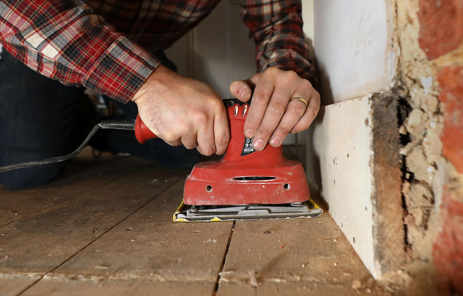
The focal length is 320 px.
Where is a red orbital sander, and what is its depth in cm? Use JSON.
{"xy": [243, 181], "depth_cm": 47.5}
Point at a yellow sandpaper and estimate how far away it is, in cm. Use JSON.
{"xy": [219, 219], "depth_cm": 45.8}
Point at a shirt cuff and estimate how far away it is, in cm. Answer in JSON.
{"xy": [121, 70], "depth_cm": 45.0}
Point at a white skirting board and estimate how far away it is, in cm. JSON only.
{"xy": [360, 176], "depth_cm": 33.3}
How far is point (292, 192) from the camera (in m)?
0.468
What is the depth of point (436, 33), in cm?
27.7
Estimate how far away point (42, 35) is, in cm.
43.7
